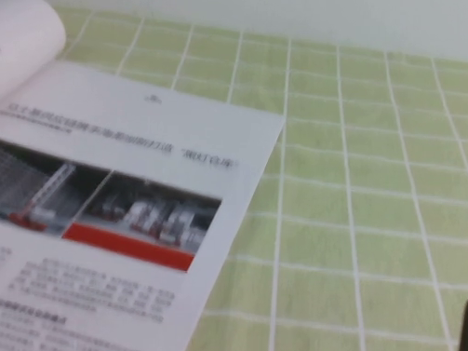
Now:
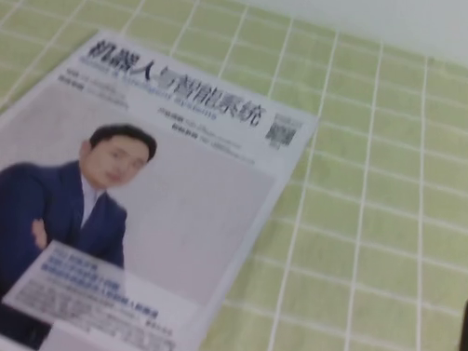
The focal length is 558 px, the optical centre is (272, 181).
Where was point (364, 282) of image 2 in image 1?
[367, 269]
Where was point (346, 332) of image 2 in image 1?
[359, 330]
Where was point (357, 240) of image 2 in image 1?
[351, 227]
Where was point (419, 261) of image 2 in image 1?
[424, 240]
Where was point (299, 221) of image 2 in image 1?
[281, 216]
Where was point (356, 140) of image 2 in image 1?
[329, 131]
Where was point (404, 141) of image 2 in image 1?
[380, 127]
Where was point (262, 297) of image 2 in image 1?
[253, 300]
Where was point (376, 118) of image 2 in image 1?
[346, 110]
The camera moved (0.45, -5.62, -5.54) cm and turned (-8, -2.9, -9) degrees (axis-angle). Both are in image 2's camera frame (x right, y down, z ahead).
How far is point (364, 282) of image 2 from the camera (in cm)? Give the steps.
Same point in image 1: (367, 269)
Lens distortion: small
Corrected for the turn = (367, 269) rotated by (8, 2.9, 9) degrees = (386, 207)
Parallax in y = 207 - 282 = -75 px
Pixels from centre = 207 - 181 = 26 px
Depth = (focal length · move down - pixels from centre · move ahead) / parallax = (558 · (-5.62) - 26 · (-5.54)) / (-75) = (-3135.96 - (-144.04)) / (-75) = -2991.92 / (-75) = 39.9 cm
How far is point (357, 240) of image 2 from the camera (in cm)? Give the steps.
Same point in image 1: (351, 227)
Lens distortion: small
Corrected for the turn = (351, 227) rotated by (8, 2.9, 9) degrees = (378, 163)
Parallax in y = 163 - 240 = -77 px
Pixels from centre = 163 - 181 = -18 px
Depth = (focal length · move down - pixels from centre · move ahead) / parallax = (558 · (-5.62) - (-18) · (-5.54)) / (-77) = (-3135.96 - 99.72) / (-77) = -3235.68 / (-77) = 42.0 cm
